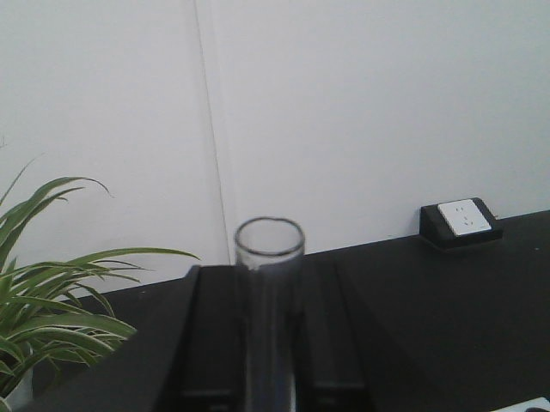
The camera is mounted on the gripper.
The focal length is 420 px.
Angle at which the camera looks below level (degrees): 21
